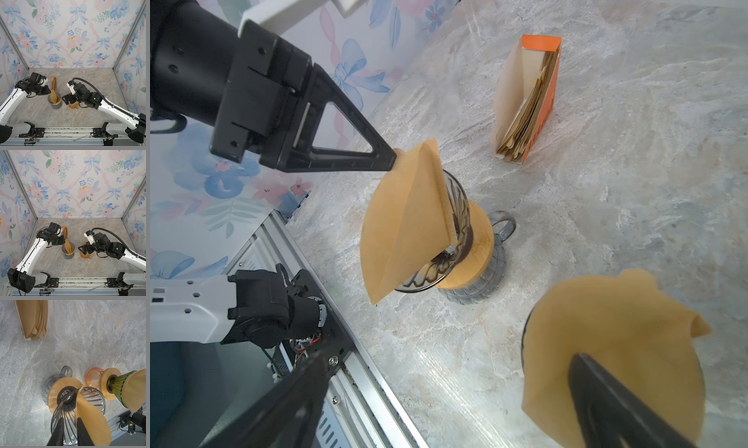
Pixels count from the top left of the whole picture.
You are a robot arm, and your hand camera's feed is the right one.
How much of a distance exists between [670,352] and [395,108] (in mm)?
589

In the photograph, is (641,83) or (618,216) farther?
(641,83)

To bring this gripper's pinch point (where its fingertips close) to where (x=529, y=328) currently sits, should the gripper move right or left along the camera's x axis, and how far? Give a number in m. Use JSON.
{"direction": "right", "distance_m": 0.054}

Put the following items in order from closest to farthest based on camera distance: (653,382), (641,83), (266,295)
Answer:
(653,382) → (266,295) → (641,83)

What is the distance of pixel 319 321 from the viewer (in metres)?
0.426

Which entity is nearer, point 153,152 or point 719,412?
point 719,412

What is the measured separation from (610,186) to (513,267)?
0.168 metres

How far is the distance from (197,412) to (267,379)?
6.97 inches

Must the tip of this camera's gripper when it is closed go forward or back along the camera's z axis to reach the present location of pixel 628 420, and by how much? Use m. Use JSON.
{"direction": "back", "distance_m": 0.031}

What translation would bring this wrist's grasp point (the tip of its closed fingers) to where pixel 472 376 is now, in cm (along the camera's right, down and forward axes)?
(3.1, 13.5, 23.2)

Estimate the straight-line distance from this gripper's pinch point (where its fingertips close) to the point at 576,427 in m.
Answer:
0.105

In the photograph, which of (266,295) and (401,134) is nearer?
(266,295)

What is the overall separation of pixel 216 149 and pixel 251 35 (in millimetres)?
57

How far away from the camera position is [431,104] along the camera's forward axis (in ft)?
1.758

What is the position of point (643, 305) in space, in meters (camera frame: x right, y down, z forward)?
(0.113, 0.044, 0.146)

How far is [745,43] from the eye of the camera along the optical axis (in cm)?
34.0

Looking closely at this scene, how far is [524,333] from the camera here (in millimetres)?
168

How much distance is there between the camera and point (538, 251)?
1.143 feet

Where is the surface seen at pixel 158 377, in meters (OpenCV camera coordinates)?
(-0.551, 0.274, 0.475)

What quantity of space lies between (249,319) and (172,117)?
0.818ft

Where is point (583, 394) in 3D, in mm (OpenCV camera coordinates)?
(46, 54, 85)

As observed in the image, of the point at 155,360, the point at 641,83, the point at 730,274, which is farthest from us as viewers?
the point at 155,360

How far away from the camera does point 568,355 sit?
0.160 m

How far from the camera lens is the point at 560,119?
406 mm

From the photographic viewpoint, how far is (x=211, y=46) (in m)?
0.134

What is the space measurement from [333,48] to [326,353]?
0.574 meters

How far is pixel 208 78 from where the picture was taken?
0.445 feet
